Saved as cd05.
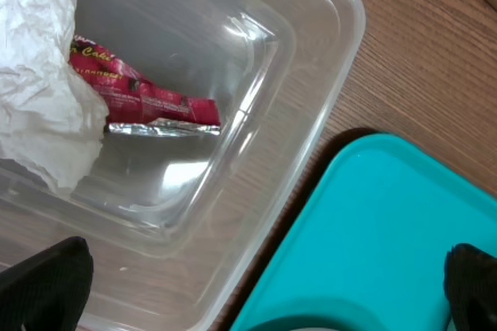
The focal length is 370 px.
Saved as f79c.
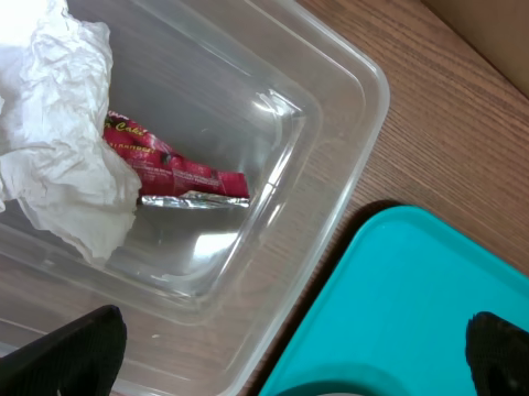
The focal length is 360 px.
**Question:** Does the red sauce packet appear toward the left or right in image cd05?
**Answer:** Left

